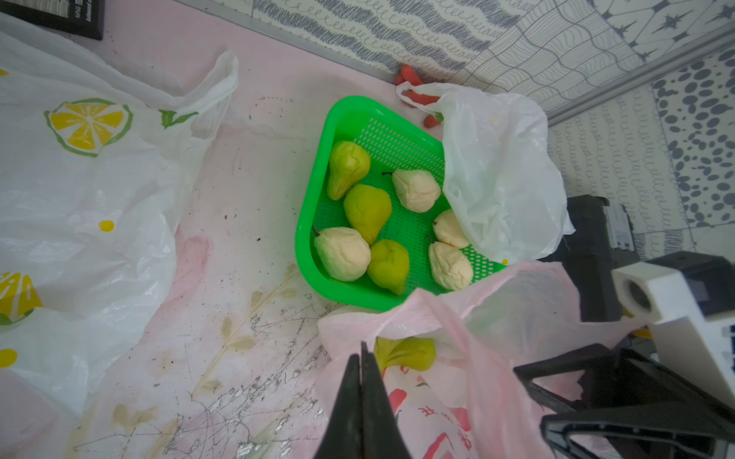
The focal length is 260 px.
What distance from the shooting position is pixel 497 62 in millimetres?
548

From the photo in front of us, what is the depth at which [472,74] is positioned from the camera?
1.879ft

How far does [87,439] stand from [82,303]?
0.446 ft

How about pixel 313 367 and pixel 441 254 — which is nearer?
pixel 313 367

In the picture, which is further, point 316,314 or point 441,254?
point 441,254

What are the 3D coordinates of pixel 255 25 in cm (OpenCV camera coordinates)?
(-17.3, -30.1, 41.9)

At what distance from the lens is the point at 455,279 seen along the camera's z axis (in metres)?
0.450

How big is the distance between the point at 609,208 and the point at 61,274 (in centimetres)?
83.3

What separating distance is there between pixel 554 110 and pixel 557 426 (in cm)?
82.7

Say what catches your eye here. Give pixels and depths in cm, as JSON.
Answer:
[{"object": "green basket", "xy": [310, 223], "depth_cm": 29.7}, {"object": "plain white bag", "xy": [497, 171], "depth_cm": 44.0}, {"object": "lemon-print bag", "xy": [79, 179], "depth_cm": 23.2}]

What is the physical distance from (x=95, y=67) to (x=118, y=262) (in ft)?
0.642

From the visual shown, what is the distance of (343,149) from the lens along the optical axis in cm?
36.6

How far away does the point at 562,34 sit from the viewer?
489mm

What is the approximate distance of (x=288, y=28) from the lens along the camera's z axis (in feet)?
1.450

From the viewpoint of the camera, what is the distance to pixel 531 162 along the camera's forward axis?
17.14 inches

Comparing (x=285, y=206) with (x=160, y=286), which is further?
(x=285, y=206)

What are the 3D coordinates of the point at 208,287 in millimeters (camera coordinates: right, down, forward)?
(-188, 73, 315)

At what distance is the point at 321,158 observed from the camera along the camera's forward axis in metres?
0.317
